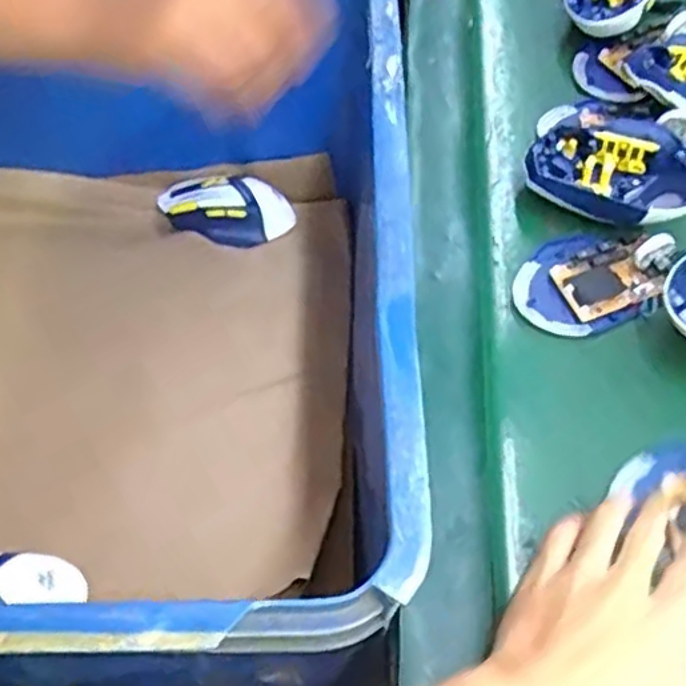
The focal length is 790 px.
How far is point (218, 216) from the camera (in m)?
0.707
